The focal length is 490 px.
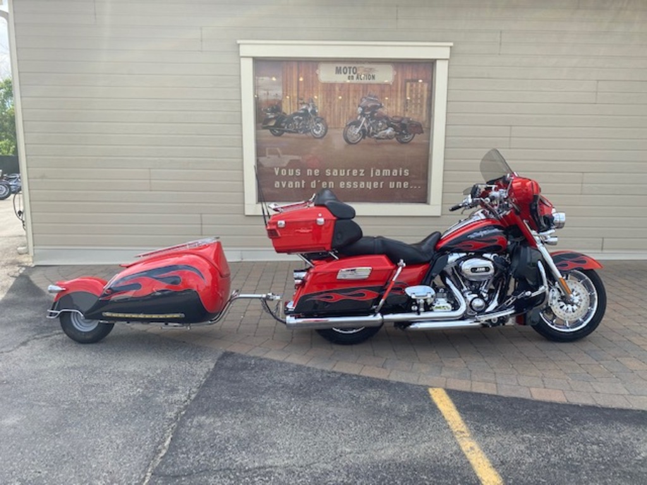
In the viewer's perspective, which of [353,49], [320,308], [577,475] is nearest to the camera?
[577,475]

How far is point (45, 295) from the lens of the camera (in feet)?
19.2

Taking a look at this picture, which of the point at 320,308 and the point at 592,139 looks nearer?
the point at 320,308

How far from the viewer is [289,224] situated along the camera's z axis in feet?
12.6

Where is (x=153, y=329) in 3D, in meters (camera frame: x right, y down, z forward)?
(-1.64, 0.84, 4.77)

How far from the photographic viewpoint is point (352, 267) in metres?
3.92

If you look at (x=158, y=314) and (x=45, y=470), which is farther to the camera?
(x=158, y=314)

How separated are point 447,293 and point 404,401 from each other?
1.08 m

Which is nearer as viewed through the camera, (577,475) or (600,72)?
(577,475)

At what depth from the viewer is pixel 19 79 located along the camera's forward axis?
6688 millimetres

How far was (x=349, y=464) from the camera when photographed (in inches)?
104

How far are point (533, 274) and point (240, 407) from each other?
2.51m

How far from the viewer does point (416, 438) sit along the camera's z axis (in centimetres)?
289

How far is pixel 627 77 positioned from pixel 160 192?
6.79 metres

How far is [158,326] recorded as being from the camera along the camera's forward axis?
14.6 feet

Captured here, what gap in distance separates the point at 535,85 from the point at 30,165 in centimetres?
717

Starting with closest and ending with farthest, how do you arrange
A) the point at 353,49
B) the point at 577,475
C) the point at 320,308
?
1. the point at 577,475
2. the point at 320,308
3. the point at 353,49

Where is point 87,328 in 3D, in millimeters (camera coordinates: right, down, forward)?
(-2052, 750, 4293)

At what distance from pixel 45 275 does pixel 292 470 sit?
549cm

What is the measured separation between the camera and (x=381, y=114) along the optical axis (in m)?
7.12

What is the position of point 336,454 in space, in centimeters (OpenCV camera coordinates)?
(7, 118, 274)

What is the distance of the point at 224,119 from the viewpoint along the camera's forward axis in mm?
6930

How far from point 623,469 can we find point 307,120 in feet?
18.7
